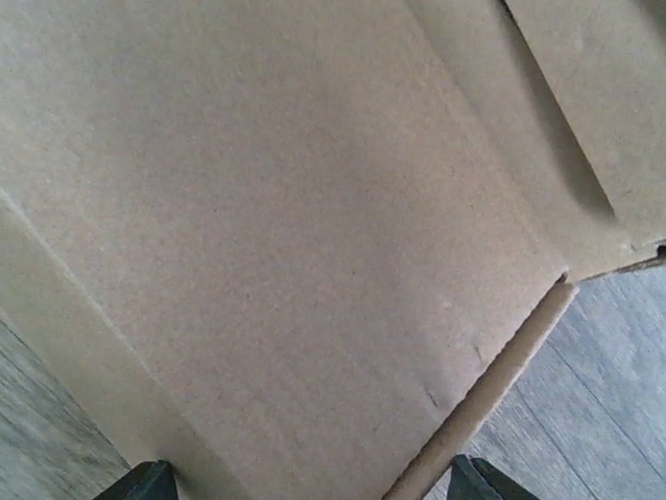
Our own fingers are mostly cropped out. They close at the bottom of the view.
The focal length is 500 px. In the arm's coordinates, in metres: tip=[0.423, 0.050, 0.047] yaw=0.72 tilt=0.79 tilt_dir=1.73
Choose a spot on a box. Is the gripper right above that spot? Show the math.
Box: pixel (286, 228)
Spot straight below the gripper: (313, 490)
Error right in the picture ≈ -0.013 m
Error up in the picture ≈ 0.044 m
Picture right, in the arm's axes = (cos(yaw), sin(yaw)) = (cos(0.72), sin(0.72)) = (0.752, 0.659)
Picture up, in the arm's axes = (-sin(yaw), cos(yaw)) = (-0.659, 0.752)
Move = error right × picture right + error up × picture up = -0.013 × (0.752, 0.659) + 0.044 × (-0.659, 0.752) = (-0.039, 0.025) m
Goal = tip + move = (0.423, 0.050) + (-0.039, 0.025) = (0.384, 0.075) m
Length of the move = √((-0.039)² + 0.025²) = 0.046 m
Lined up (within 0.02 m)? 0.046 ≥ 0.02, so no
